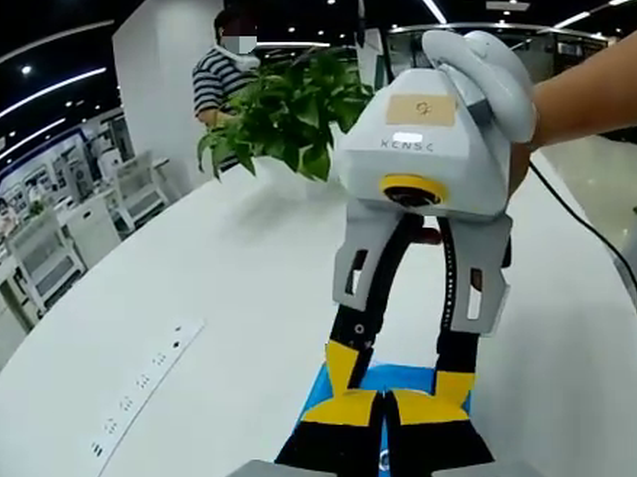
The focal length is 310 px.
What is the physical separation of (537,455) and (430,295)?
0.766 feet

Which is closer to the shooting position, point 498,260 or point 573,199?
point 498,260

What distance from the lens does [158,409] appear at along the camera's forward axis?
0.949 ft

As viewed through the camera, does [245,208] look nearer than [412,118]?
No

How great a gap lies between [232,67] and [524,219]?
1.45 m

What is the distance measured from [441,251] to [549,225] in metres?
0.21

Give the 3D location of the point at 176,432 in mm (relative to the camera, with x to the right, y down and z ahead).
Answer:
(-167, 202, 259)

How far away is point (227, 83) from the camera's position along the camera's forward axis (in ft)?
4.38

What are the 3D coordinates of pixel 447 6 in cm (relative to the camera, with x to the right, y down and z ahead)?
(199.7, -420.9, 394.6)

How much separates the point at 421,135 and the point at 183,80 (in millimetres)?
3240

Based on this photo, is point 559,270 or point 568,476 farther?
point 559,270

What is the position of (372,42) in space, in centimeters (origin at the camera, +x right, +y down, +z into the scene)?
(28.6, -130.1, 171.4)

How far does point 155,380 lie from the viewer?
1.087ft

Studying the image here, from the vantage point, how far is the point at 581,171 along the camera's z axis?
2.33 metres

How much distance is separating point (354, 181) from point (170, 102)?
10.320 ft

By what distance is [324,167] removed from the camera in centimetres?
61.5

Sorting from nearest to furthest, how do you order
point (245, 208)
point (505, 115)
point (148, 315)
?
point (505, 115), point (148, 315), point (245, 208)

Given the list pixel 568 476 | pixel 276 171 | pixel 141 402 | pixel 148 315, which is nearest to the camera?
pixel 568 476

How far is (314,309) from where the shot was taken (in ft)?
1.27

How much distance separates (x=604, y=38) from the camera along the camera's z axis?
9.690ft

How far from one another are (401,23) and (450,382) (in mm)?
6040

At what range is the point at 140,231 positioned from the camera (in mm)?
881

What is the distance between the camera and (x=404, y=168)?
0.336 feet
